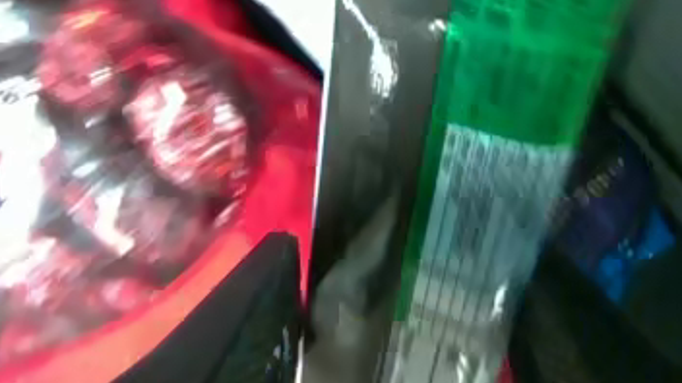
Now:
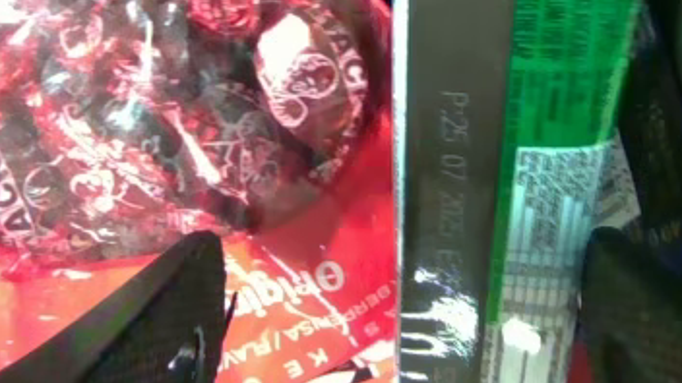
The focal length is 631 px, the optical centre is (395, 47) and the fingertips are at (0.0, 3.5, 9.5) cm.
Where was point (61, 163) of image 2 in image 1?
out of view
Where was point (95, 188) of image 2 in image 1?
[23, 284]
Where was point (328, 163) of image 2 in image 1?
[229, 208]
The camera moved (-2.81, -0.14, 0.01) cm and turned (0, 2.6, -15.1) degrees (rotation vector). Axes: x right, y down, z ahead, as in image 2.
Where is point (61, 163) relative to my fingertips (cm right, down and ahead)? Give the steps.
Match in image 1: out of view, so can't triangulate
Estimated depth ≈ 10.4 cm
Right of the camera = (x - centre x) × depth / focal length = (61 - 395) × 10.4 / 631 = -5.5 cm
Down from the camera = (y - centre y) × depth / focal length = (163 - 47) × 10.4 / 631 = 1.9 cm
Offset = (right, down, depth) - fingertips = (-5.5, 1.9, 10.4) - (0.0, 3.5, 9.5) = (-5.5, -1.6, 0.9) cm
Would the fingertips close on that exact spot? no
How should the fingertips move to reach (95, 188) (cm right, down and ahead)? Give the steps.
Match in image 1: (23, 284)
Lens distortion: small
Without the rotation = (23, 284) rotated by (0, -2.6, 15.1) degrees = (-68, 179)
Parallax in x = -68 - 95 = -163 px
Pixels from centre = -68 - 395 = -463 px
Depth = (focal length × move right - pixels from centre × move ahead) / parallax = (631 × (-2.81) - (-463) × 0.01) / (-163) = (-1773.11 - (-4.63)) / (-163) = -1768.48 / (-163) = 10.8 cm
Right of the camera = (x - centre x) × depth / focal length = (95 - 395) × 10.8 / 631 = -5.1 cm
Down from the camera = (y - centre y) × depth / focal length = (188 - 47) × 10.8 / 631 = 2.4 cm
Offset = (right, down, depth) - fingertips = (-5.1, 2.4, 10.8) - (0.0, 3.5, 9.5) = (-5.1, -1.1, 1.3) cm
Would the fingertips close on that exact spot? no
